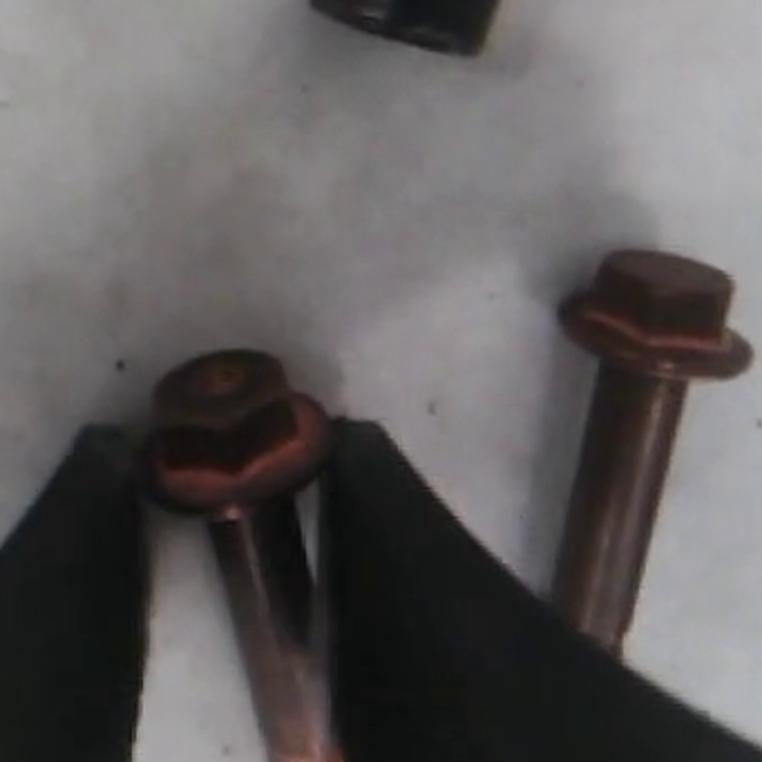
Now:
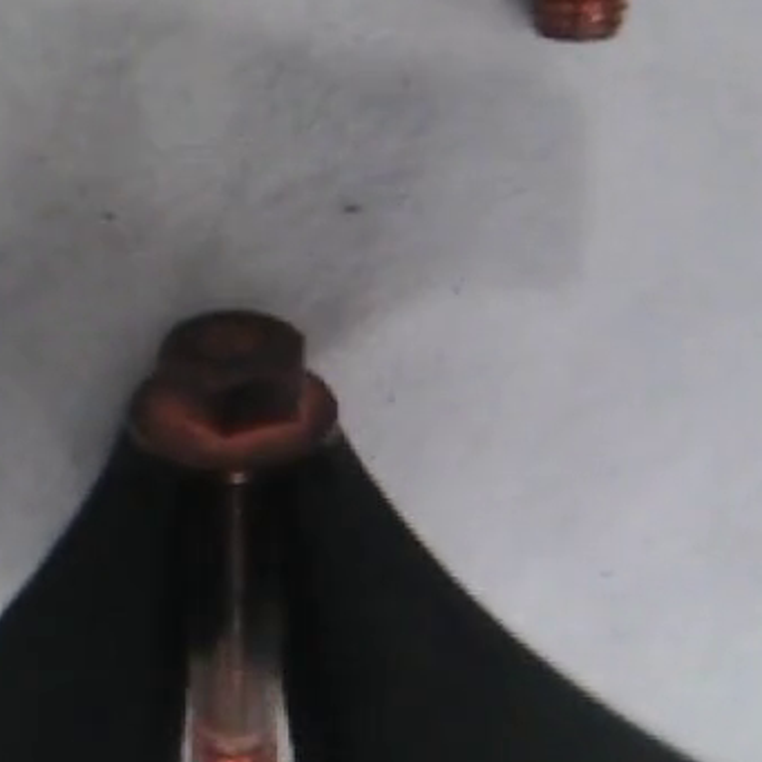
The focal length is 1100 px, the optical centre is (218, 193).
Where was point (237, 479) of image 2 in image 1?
moved
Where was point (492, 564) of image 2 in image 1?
out of view
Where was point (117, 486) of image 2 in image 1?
on the gripper
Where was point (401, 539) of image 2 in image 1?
on the gripper
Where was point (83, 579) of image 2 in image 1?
on the gripper
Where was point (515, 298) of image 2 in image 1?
out of view
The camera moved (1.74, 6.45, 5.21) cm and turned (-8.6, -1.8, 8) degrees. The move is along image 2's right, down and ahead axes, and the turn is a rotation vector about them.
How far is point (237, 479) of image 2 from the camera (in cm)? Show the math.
Same point in image 1: it moved, so can't triangulate
Depth by eye ≈ 10.1 cm
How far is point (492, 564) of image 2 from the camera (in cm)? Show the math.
Same point in image 1: out of view, so can't triangulate
Depth by eye ≈ 13.6 cm
